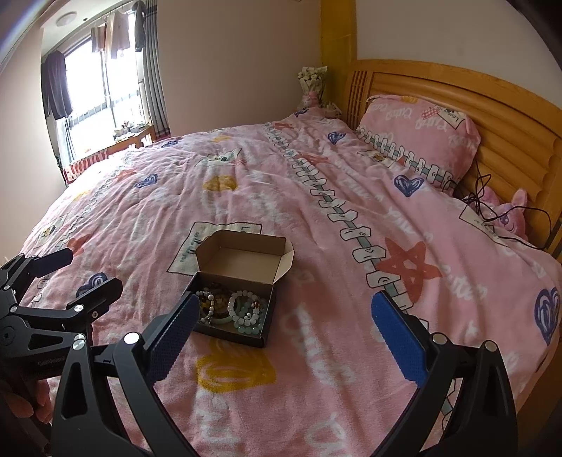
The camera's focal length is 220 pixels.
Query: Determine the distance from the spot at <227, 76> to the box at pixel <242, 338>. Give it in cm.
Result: 200.8 centimetres
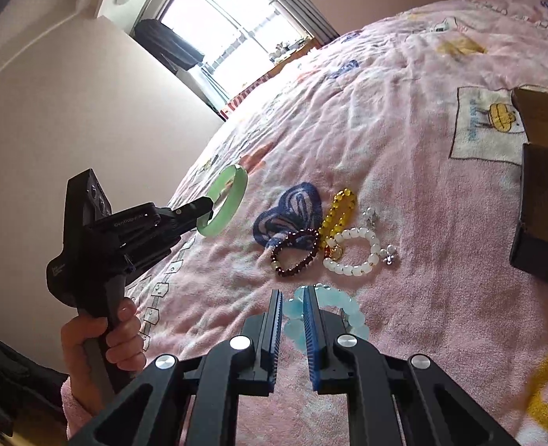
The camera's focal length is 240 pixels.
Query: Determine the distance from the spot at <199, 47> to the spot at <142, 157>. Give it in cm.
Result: 177.1 centimetres
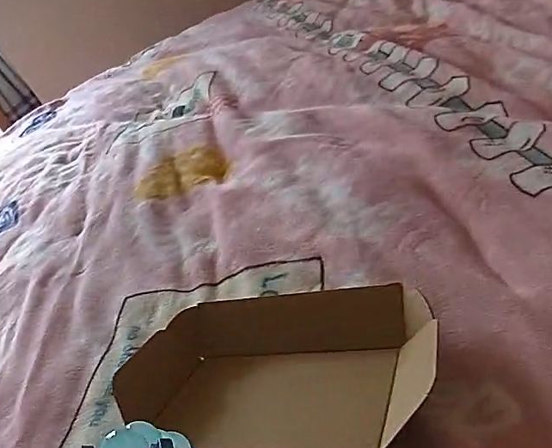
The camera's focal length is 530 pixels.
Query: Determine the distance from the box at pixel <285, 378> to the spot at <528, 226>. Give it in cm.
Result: 20.0 centimetres
